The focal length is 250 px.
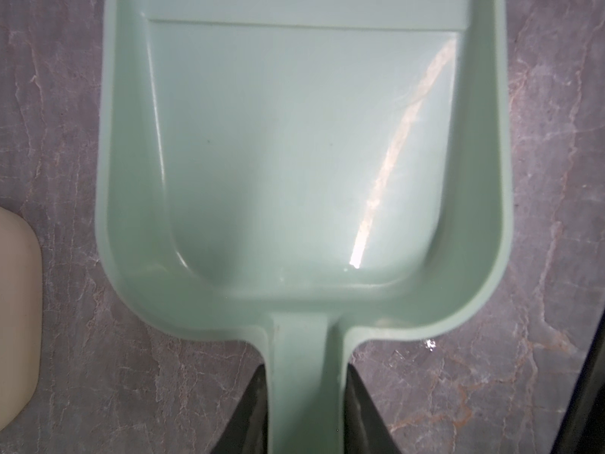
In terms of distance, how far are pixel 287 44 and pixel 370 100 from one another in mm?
41

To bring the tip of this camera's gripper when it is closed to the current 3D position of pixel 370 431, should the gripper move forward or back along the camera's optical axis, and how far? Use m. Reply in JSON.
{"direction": "back", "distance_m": 0.031}

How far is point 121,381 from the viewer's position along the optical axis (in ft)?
0.68

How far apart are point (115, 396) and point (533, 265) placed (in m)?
0.32

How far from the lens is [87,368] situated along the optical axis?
21.1 cm

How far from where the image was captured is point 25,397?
0.672ft

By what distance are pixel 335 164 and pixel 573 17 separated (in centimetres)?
17.5

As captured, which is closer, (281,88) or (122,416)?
(281,88)

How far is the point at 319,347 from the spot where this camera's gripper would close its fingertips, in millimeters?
16

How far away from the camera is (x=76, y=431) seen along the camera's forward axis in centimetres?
21.4

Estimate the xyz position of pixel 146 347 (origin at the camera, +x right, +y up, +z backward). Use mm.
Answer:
(-124, -89, -201)

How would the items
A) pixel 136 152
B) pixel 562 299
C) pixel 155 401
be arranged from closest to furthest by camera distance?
pixel 136 152 < pixel 562 299 < pixel 155 401

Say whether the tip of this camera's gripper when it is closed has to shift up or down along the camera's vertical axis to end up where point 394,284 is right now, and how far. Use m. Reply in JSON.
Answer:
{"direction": "up", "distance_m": 0.029}

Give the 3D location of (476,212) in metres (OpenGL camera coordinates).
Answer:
(0.066, 0.005, -0.095)

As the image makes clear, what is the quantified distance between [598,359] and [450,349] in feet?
0.27

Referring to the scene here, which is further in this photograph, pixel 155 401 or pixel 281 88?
pixel 155 401

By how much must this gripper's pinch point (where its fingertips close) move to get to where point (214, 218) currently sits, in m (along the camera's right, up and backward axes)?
(-0.039, 0.056, -0.019)

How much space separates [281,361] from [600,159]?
20.8 centimetres

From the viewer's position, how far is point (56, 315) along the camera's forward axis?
21.5cm

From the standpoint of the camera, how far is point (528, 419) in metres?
0.15

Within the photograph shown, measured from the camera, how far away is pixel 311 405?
0.263 feet

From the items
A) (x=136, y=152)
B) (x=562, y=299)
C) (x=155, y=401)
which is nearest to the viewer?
(x=136, y=152)

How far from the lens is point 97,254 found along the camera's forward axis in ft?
0.68

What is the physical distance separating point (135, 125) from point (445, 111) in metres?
0.13

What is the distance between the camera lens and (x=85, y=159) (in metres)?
0.21

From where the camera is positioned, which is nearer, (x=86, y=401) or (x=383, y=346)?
(x=383, y=346)

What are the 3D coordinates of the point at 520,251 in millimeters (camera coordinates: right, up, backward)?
(135, -14, -154)
